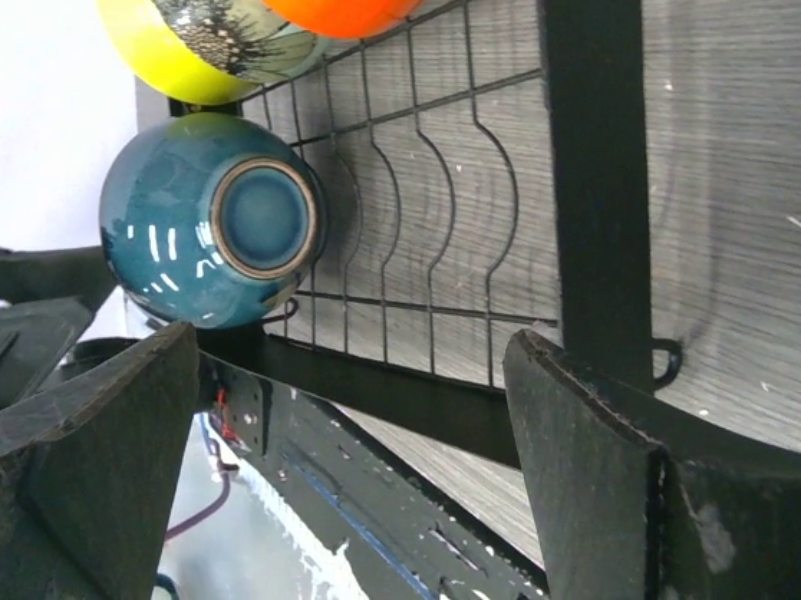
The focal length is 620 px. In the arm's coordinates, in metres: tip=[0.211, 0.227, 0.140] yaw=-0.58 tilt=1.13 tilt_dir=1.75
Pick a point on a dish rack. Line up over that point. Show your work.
Dish rack: pixel (478, 208)
Where the gripper would land: (646, 282)
Gap right in the picture: about -0.081 m
Gap up in the picture: about 0.021 m
Picture right, in the arm's axes = (cos(yaw), sin(yaw)) = (cos(-0.58), sin(-0.58)) = (0.836, -0.548)
Picture up, in the arm's axes = (-sin(yaw), cos(yaw)) = (0.548, 0.836)
Move = gap right * picture right + gap up * picture up = -0.081 * (0.836, -0.548) + 0.021 * (0.548, 0.836) = (-0.056, 0.062) m
Goal = tip + move = (0.211, 0.227) + (-0.056, 0.062) = (0.155, 0.289) m
Length of the move = sqrt((-0.056)^2 + 0.062^2) = 0.084 m
Lined up before moving (within 0.02 m)? 0.084 >= 0.02, so no
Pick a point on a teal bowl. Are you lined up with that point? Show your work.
Teal bowl: pixel (211, 197)
Where the gripper would land: (646, 282)
Gap right in the picture: about -0.161 m
Gap up in the picture: about 0.026 m
Picture right, in the arm's axes = (cos(yaw), sin(yaw)) = (cos(-0.58), sin(-0.58)) = (0.836, -0.548)
Picture up, in the arm's axes = (-sin(yaw), cos(yaw)) = (0.548, 0.836)
Move = gap right * picture right + gap up * picture up = -0.161 * (0.836, -0.548) + 0.026 * (0.548, 0.836) = (-0.120, 0.110) m
Goal = tip + move = (0.211, 0.227) + (-0.120, 0.110) = (0.091, 0.337) m
Length of the move = sqrt((-0.120)^2 + 0.110^2) = 0.163 m
Lined up (within 0.02 m)? 0.163 >= 0.02, so no
